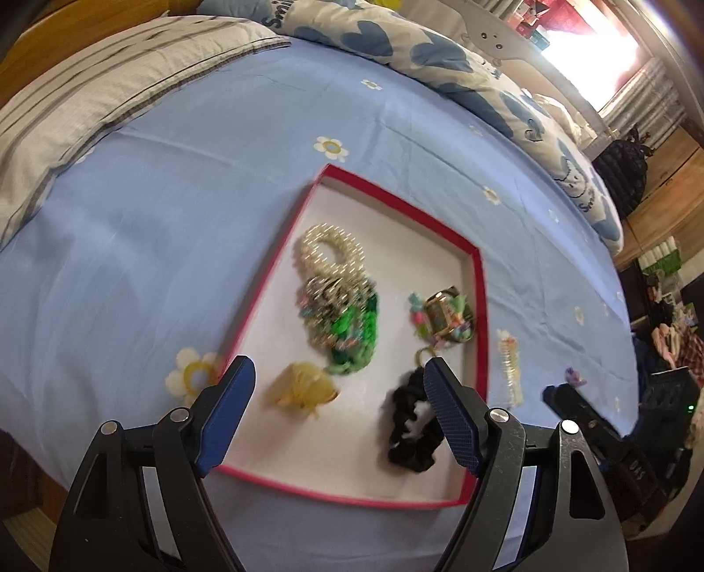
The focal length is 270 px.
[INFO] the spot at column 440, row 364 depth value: 103 mm
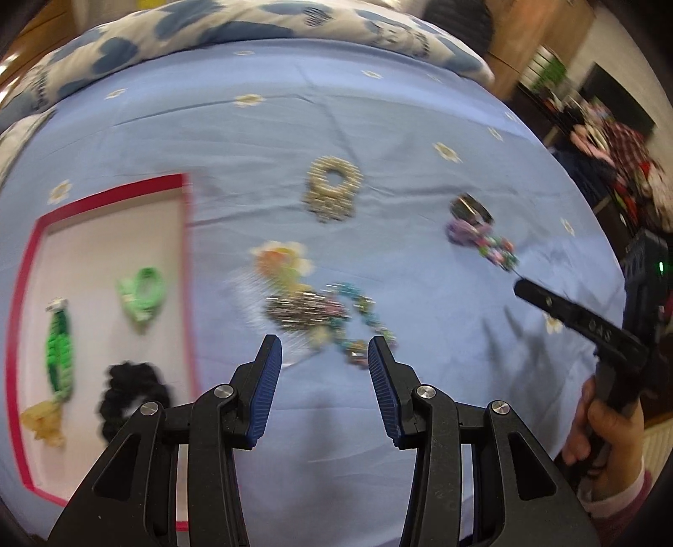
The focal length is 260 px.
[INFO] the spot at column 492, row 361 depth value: 198 mm
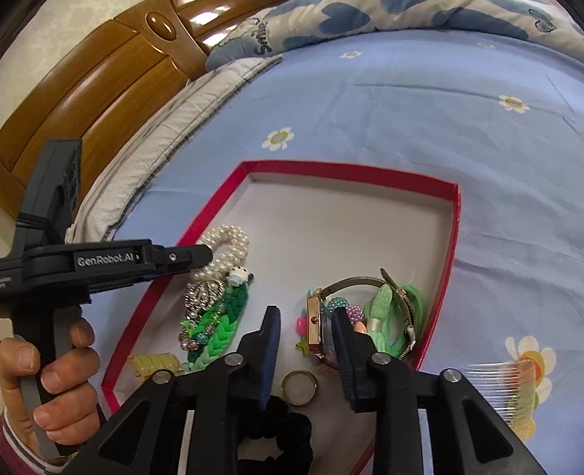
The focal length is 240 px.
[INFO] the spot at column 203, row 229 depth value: 232 mm
